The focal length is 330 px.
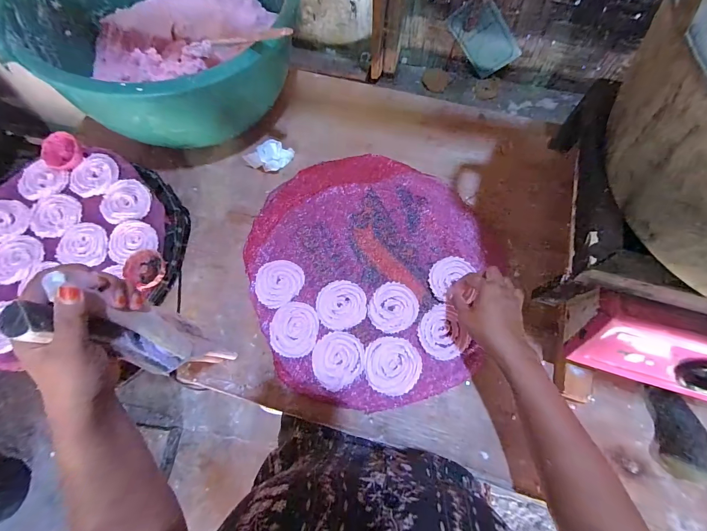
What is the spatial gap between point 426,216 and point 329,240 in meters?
0.172

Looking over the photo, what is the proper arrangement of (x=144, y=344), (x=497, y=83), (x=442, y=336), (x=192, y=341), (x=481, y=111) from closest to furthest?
(x=144, y=344) < (x=192, y=341) < (x=442, y=336) < (x=481, y=111) < (x=497, y=83)

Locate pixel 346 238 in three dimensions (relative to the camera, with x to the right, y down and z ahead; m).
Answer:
(-0.013, -0.045, 0.553)

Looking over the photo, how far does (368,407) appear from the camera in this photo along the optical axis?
0.467 metres

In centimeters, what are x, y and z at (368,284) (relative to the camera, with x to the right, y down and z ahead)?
(2.4, 3.1, 52.4)

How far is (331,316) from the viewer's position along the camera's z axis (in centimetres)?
50.4

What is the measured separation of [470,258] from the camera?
538 millimetres

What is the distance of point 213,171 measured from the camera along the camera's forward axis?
61.2 cm

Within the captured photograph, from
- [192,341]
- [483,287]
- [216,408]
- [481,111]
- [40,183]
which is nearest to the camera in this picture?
[192,341]

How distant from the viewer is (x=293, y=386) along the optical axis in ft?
1.575

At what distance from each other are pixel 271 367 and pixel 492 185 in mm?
488

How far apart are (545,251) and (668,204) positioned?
9.18 inches

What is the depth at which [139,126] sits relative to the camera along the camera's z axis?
50.6cm

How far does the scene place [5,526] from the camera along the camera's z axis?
118.4cm

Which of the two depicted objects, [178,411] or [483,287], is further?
[178,411]

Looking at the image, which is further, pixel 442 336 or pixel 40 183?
pixel 40 183

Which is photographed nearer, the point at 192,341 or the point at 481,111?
the point at 192,341

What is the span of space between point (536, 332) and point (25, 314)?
1.966ft

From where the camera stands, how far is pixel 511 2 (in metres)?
0.640

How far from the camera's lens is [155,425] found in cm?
129.5

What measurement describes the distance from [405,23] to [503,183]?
45.3 centimetres

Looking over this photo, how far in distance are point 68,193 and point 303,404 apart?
52.2cm

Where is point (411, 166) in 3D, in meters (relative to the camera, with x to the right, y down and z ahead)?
(0.111, -0.188, 0.616)
